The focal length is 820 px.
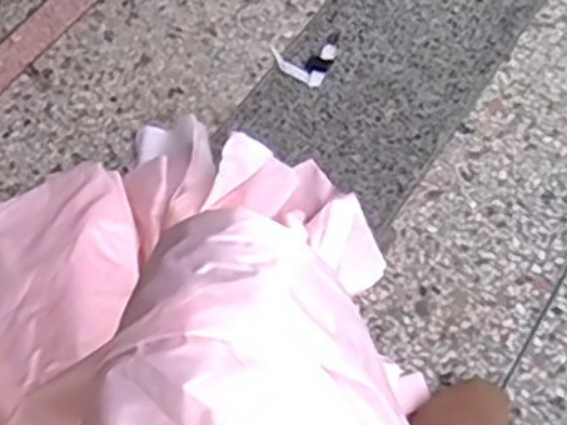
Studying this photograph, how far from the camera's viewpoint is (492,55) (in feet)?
3.625

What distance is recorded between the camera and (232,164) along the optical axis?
0.925 meters

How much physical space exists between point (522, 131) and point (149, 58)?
508mm

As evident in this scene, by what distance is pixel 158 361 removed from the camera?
1.439 feet

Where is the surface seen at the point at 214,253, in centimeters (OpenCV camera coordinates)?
(-4.1, 2.5, 49.2)

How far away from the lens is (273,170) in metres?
0.968

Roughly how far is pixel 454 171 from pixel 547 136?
12.9cm

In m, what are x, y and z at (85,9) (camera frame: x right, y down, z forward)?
(-0.286, -0.294, 1.178)

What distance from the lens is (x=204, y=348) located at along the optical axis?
0.445 meters

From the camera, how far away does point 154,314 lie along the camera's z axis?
0.463 m

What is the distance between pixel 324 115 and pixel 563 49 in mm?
335

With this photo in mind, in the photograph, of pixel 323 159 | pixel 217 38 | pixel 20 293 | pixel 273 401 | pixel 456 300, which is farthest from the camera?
pixel 217 38

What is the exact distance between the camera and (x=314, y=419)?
1.449 feet

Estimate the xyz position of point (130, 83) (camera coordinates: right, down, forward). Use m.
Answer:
(-0.207, -0.176, 1.108)

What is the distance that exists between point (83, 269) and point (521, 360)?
1.565 ft

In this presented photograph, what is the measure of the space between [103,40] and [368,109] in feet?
1.274

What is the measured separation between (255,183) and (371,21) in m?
0.344

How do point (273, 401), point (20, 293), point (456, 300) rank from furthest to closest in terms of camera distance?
point (456, 300) → point (20, 293) → point (273, 401)

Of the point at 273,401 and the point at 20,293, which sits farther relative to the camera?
the point at 20,293

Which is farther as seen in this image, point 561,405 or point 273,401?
point 561,405

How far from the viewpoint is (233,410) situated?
0.426 meters

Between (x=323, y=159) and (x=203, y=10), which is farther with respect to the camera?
(x=203, y=10)

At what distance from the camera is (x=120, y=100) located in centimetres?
109.5
